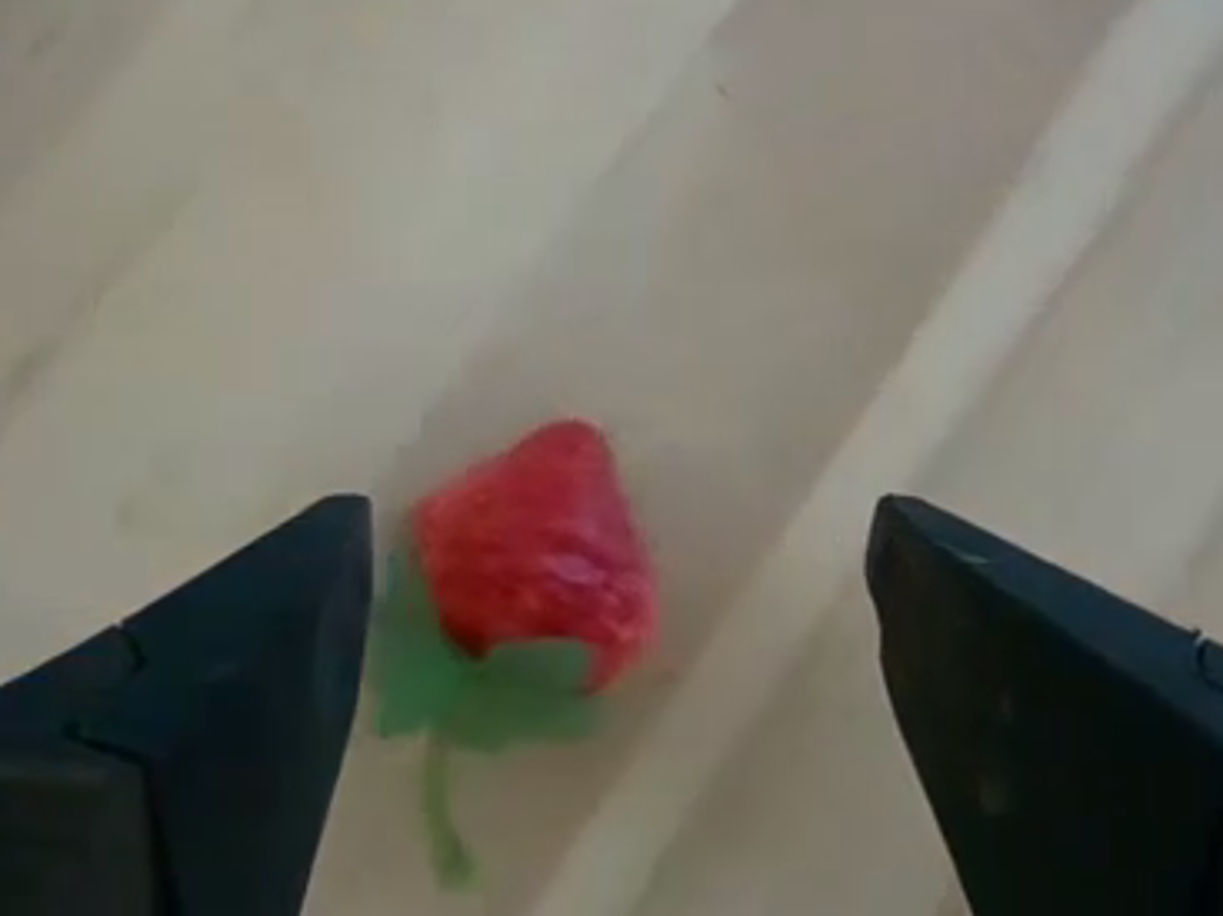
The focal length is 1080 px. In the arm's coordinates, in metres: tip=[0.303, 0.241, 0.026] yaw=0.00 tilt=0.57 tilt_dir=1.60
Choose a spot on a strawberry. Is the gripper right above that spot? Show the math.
Strawberry: at (531, 551)
Spot straight below the gripper: (621, 555)
Error right in the picture ≈ -0.010 m
Error up in the picture ≈ 0.001 m
Picture right, in the arm's axes = (cos(yaw), sin(yaw)) = (cos(0.00), sin(0.00)) = (1.000, 0.000)
Picture up, in the arm's axes = (-sin(yaw), cos(yaw)) = (0.000, 1.000)
Move = error right × picture right + error up × picture up = -0.010 × (1.000, 0.000) + 0.001 × (0.000, 1.000) = (-0.010, 0.001) m
Goal = tip + move = (0.303, 0.241) + (-0.010, 0.001) = (0.293, 0.242) m
Length of the move = √((-0.010)² + 0.001²) = 0.010 m
Lined up (within 0.02 m)? 0.010 < 0.02, so yes
